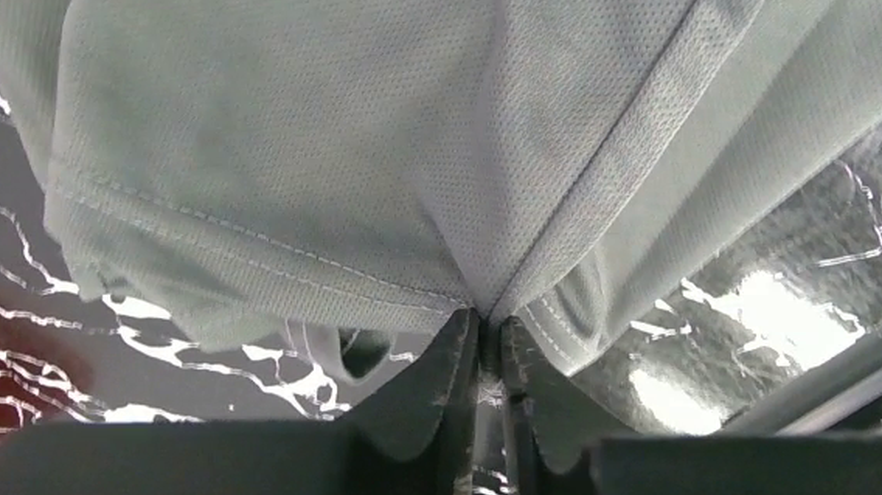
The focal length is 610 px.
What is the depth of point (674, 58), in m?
0.131
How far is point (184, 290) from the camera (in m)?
0.179
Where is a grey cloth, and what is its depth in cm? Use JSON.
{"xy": [379, 101], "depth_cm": 15.4}
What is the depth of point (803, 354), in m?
0.202
